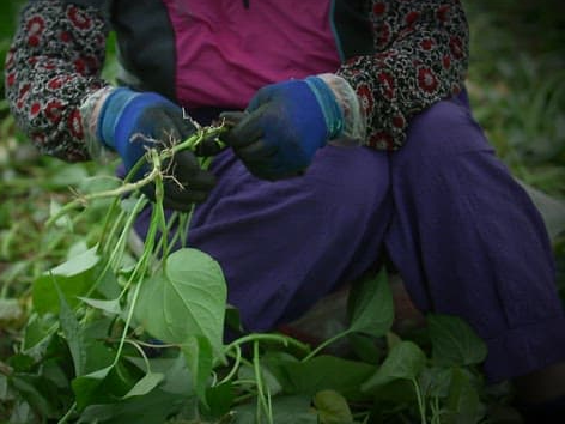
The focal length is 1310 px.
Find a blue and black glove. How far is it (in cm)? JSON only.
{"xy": [285, 127], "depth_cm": 160.0}
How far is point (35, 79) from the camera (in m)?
1.774
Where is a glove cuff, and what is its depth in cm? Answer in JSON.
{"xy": [123, 115], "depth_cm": 165.5}
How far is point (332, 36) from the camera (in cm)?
181.5
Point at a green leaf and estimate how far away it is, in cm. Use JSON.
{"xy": [184, 300], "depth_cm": 152.6}
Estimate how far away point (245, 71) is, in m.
1.821
